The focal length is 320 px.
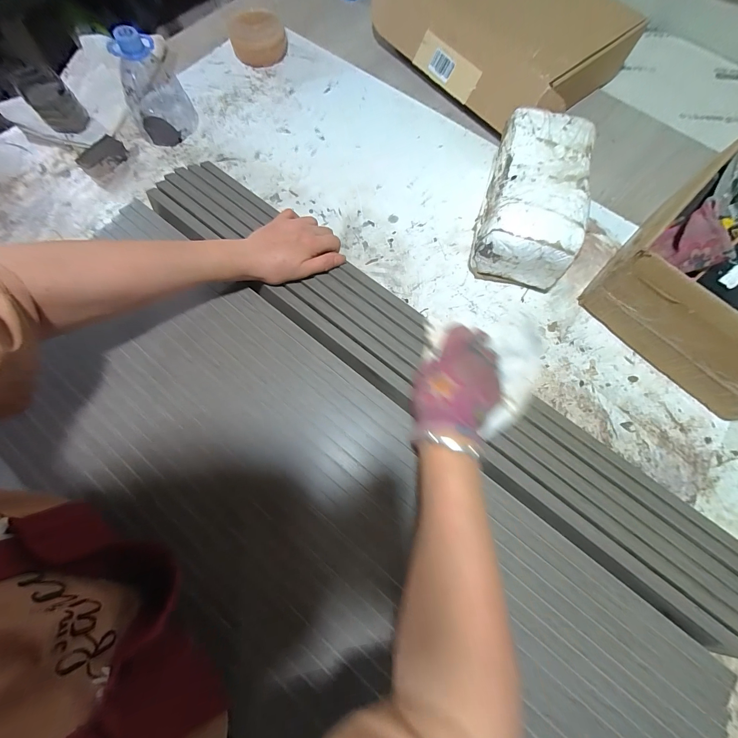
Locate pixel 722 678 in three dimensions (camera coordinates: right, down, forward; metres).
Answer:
(0.328, 0.287, 0.296)

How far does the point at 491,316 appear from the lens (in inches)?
18.43

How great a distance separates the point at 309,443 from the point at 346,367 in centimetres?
9.6

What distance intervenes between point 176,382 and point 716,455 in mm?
688

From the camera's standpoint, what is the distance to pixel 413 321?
39.3 centimetres

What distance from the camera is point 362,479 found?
33.3cm

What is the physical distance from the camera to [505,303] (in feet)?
1.559

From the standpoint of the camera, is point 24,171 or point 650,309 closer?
point 650,309

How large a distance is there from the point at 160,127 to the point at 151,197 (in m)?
0.205

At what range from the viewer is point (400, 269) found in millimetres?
490

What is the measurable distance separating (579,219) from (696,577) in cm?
40.5

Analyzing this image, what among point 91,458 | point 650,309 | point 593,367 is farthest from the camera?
point 593,367

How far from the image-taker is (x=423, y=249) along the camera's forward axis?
1.638 feet

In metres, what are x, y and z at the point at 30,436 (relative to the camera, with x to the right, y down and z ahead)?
(-0.346, 0.069, 0.326)

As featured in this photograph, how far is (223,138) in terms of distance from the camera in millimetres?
588

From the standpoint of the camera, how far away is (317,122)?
581 mm

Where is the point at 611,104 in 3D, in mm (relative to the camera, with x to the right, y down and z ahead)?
(468, -512, 617)

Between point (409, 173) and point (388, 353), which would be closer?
point (388, 353)

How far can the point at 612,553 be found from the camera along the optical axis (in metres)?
0.321

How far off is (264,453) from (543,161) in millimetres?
501

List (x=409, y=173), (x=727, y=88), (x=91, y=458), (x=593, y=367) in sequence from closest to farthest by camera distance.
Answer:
(x=91, y=458) → (x=593, y=367) → (x=409, y=173) → (x=727, y=88)

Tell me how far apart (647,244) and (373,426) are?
1.214 feet
